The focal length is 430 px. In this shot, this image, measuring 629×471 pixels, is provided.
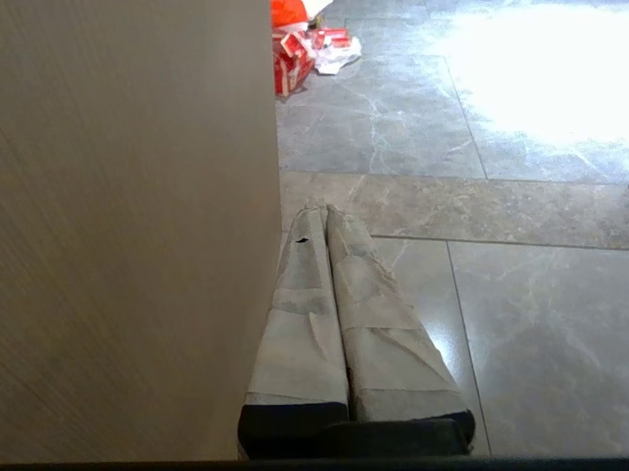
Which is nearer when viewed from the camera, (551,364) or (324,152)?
(551,364)

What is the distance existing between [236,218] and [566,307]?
77.8 centimetres

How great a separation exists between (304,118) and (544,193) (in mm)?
757

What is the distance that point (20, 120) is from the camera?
13.9cm

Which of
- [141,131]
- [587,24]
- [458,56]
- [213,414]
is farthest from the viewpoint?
[587,24]

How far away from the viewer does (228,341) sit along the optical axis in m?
0.489

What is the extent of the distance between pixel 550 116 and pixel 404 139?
0.525 m

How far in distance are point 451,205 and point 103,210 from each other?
1070 millimetres

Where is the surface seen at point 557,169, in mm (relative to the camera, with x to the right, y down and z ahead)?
(696, -191, 1279)

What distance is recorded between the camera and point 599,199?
1184 millimetres

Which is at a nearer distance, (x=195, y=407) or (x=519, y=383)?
(x=195, y=407)

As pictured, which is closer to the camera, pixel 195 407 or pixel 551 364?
pixel 195 407

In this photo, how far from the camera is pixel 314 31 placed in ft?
5.890

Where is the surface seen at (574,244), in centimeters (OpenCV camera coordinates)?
(62.4, 2.2, 106.8)

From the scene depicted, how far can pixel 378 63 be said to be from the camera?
68.99 inches

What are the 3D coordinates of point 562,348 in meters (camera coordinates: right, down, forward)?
(0.484, 0.223, 0.865)

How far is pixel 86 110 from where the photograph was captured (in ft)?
0.585

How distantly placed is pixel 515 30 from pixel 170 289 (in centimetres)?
221.5

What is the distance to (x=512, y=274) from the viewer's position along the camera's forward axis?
0.996 m

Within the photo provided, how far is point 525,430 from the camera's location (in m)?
0.751

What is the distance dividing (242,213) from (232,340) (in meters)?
0.159

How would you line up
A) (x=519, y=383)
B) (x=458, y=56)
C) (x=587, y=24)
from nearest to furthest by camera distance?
(x=519, y=383), (x=458, y=56), (x=587, y=24)

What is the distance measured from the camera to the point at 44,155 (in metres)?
0.152
